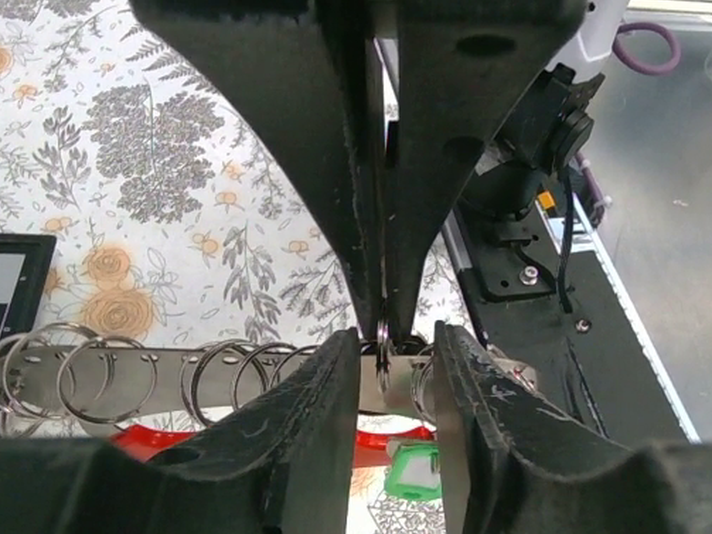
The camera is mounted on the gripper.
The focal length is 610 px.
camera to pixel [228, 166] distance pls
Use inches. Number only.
19.2
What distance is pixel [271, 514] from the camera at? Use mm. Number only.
61
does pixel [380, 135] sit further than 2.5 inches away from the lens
yes
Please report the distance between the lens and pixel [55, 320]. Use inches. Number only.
15.5
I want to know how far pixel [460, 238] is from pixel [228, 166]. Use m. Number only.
0.191
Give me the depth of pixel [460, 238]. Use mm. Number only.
473
